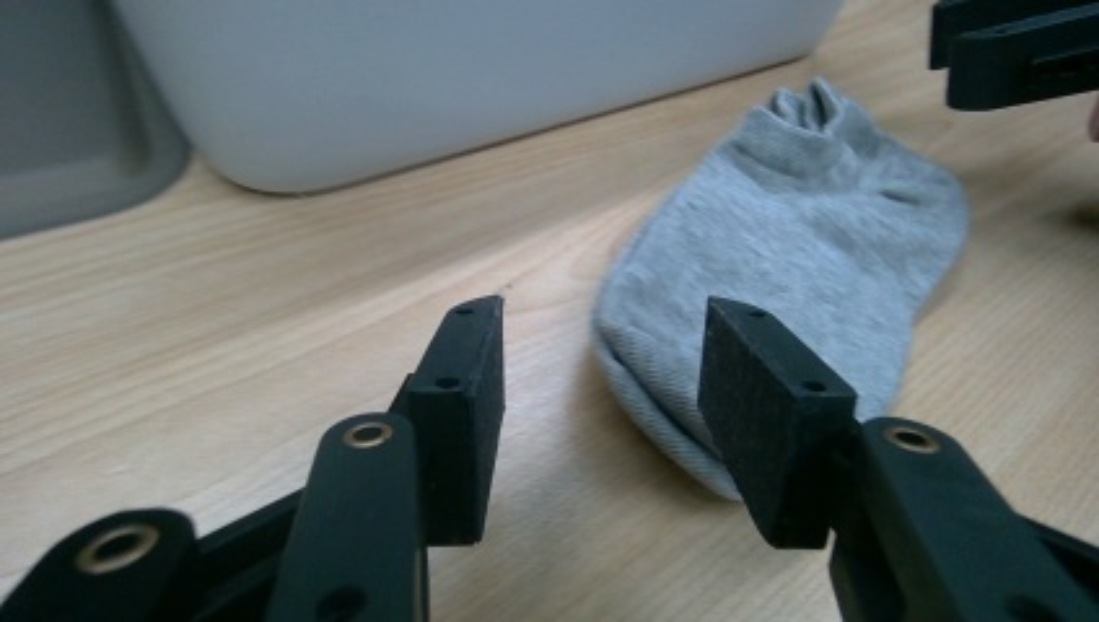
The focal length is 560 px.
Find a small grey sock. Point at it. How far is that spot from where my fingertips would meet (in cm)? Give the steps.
Where the fingertips would meet: pixel (597, 348), depth ≈ 11.4 cm
Small grey sock: pixel (809, 226), depth ≈ 17.7 cm
Ahead = object depth - fingertip depth = 17.7 - 11.4 = 6.3 cm
Right of the fingertips ≈ 7.2 cm
Down from the fingertips ≈ -3.4 cm
Distance = √(ahead² + right² + down²) = √(6.3² + 7.2² + (-3.4)²) = 10.2 cm
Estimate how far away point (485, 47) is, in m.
0.167
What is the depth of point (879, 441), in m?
0.065
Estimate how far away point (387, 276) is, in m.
0.157
